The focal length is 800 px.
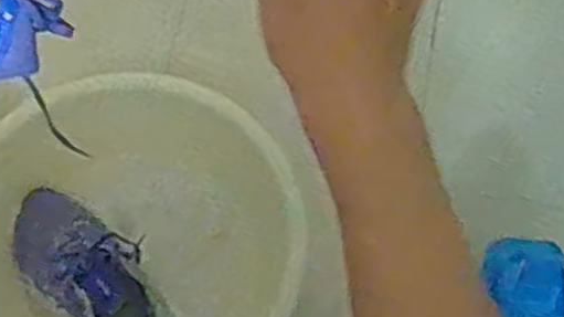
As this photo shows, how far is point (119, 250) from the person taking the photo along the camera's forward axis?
30.87 inches

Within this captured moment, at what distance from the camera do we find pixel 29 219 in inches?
32.56

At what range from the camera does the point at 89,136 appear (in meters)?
0.867

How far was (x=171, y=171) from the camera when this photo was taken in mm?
869

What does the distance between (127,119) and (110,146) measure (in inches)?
1.34

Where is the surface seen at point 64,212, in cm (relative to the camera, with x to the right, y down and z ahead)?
(-22.9, 5.7, 83.3)

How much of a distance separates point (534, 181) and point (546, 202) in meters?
0.032

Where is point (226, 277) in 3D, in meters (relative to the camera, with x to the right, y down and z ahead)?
(-0.059, 0.127, 0.847)

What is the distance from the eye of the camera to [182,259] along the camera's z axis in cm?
86.0

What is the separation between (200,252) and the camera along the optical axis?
2.813 ft

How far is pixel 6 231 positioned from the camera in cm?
81.4

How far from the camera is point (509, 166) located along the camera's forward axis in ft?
3.293

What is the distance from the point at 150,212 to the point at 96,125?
0.368 ft

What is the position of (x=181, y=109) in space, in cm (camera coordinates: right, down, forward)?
(-11.0, -5.2, 86.7)

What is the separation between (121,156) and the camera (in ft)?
2.835
